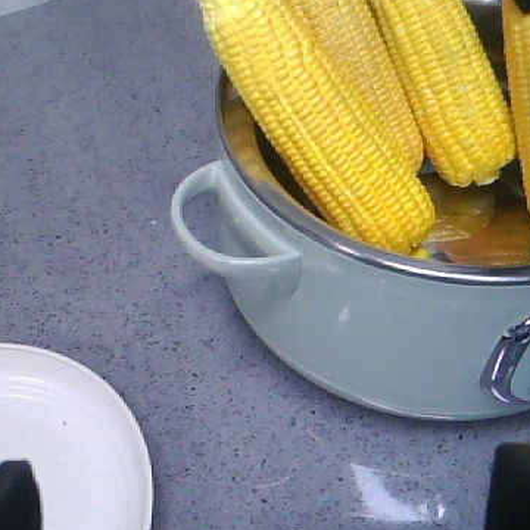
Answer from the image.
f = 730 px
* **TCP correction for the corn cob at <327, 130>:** Right 3cm; up 3cm.
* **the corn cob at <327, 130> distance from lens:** 35cm.
